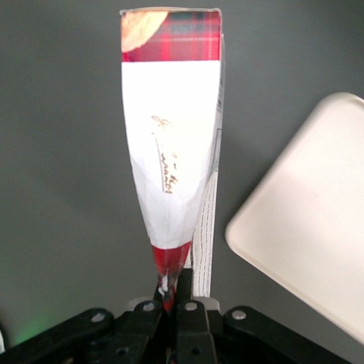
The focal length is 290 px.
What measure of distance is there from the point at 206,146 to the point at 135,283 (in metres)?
0.439

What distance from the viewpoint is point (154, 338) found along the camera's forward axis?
9.6cm

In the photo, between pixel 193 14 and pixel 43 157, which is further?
pixel 43 157

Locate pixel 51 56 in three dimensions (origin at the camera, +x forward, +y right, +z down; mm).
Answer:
(430, -187, -179)

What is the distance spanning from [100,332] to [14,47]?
1.536 ft

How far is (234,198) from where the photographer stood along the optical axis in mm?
421

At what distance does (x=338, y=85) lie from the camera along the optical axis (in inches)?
14.09

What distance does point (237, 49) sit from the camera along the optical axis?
374 mm

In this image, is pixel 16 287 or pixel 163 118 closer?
pixel 163 118

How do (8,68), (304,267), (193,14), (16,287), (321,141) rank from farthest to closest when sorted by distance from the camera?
(16,287), (8,68), (304,267), (321,141), (193,14)

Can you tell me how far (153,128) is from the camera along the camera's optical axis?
0.342 feet

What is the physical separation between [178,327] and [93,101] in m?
0.393

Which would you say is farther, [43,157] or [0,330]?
[0,330]

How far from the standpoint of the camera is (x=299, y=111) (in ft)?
1.230

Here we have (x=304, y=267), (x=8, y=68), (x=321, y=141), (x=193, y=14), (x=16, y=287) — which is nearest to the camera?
(x=193, y=14)

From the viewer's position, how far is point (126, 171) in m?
0.448

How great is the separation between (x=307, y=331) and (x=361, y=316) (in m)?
0.083

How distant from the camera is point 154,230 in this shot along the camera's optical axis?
11.5cm

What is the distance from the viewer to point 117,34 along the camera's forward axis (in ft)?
1.320

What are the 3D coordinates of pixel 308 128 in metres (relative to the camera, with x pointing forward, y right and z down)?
(0.377, 0.165, -0.070)

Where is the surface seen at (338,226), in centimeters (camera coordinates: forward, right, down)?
(39.7, 21.8, 6.2)

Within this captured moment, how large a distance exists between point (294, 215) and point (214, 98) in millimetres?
348

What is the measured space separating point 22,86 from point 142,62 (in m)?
0.429
